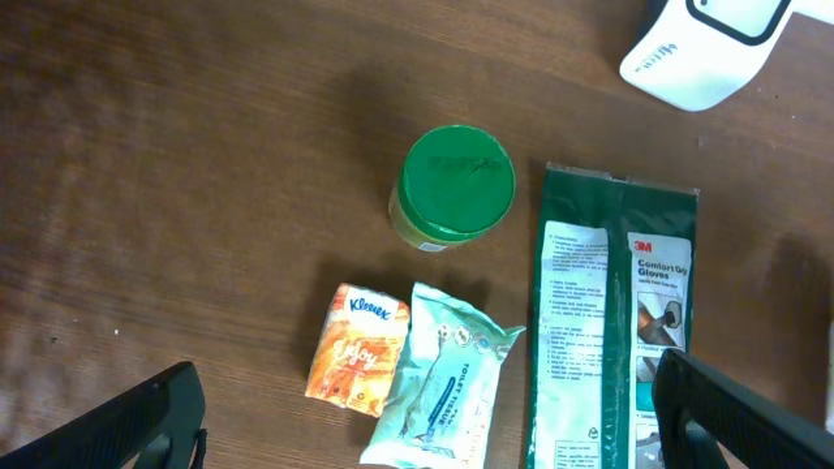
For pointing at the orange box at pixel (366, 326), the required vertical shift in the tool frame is down.
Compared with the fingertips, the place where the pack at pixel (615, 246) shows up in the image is higher.
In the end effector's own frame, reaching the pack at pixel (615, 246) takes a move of 0.157 m right, 0.083 m down and 0.226 m forward.
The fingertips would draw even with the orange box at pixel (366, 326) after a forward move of 0.151 m.
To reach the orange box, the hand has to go left.
